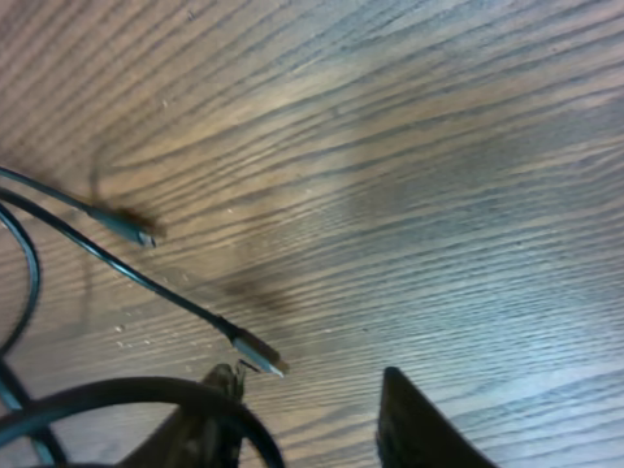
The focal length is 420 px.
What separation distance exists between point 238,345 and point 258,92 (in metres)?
0.129

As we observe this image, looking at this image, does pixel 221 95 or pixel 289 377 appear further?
pixel 289 377

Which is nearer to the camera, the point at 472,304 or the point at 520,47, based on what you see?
the point at 520,47

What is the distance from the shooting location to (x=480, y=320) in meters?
0.190

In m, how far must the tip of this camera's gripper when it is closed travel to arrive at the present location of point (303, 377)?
0.140

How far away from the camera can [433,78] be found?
0.159 metres

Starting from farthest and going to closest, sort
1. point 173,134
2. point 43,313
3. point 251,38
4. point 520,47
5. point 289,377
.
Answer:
point 43,313
point 289,377
point 173,134
point 251,38
point 520,47

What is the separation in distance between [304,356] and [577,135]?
16.0cm

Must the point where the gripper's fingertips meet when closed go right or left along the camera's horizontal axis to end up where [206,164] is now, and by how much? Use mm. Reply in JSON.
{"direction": "left", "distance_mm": 50}

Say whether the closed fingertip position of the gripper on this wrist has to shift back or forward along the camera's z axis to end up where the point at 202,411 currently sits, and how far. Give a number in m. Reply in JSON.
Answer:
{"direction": "back", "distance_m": 0.024}

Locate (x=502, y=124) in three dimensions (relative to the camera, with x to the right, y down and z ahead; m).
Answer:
(0.072, -0.042, 0.158)

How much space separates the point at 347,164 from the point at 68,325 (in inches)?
8.05

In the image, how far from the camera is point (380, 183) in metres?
0.179

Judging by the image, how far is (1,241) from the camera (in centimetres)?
25.1

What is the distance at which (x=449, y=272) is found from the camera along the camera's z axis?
185 mm

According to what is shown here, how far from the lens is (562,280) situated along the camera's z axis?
0.174 m

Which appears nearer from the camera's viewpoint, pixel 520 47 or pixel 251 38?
pixel 520 47

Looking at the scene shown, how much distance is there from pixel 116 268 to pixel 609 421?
0.838ft

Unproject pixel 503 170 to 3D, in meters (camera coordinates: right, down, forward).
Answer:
(0.075, -0.025, 0.164)

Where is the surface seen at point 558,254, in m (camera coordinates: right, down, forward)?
(0.101, 0.008, 0.170)

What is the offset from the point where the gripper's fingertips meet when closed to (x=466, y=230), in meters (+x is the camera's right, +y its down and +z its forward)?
(0.064, -0.036, 0.082)

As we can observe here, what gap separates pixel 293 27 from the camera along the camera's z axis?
0.166m

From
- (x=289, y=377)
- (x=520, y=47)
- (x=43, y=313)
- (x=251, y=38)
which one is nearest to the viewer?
(x=520, y=47)

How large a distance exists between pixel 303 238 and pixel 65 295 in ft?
0.517

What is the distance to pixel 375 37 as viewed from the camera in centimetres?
15.9

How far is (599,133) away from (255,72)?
0.135 m

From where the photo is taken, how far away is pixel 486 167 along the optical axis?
0.543 ft
